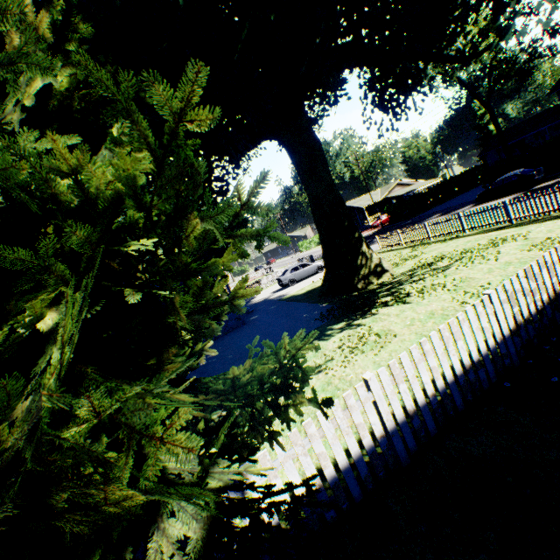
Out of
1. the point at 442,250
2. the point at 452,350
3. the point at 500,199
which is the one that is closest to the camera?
the point at 452,350

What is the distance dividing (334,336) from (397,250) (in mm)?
13484

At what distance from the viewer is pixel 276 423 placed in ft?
21.3

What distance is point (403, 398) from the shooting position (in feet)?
13.8

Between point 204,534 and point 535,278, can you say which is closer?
point 204,534

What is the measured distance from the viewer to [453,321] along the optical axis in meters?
4.61

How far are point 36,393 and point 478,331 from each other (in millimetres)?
5803

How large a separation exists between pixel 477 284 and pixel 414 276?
152 inches

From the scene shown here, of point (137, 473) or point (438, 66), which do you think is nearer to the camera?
point (137, 473)

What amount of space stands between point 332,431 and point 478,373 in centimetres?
289

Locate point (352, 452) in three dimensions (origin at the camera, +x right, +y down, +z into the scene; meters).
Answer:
(0.99, 2.38, 3.85)

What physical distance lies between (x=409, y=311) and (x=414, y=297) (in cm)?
138

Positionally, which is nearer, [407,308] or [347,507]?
[347,507]

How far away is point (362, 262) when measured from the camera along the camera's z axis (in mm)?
14625

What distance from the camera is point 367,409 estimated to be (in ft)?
13.0

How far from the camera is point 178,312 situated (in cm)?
243

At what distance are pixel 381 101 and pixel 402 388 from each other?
16106 millimetres

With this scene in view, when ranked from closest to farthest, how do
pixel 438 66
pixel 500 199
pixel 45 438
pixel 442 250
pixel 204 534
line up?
1. pixel 45 438
2. pixel 204 534
3. pixel 442 250
4. pixel 500 199
5. pixel 438 66

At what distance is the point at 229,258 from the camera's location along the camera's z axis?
3.21 meters

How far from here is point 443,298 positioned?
930cm

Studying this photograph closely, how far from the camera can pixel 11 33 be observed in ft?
9.63

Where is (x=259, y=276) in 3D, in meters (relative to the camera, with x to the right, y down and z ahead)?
(-4.09, -0.61, 55.69)

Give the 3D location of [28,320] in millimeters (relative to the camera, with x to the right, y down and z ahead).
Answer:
(-1800, 291, 2004)
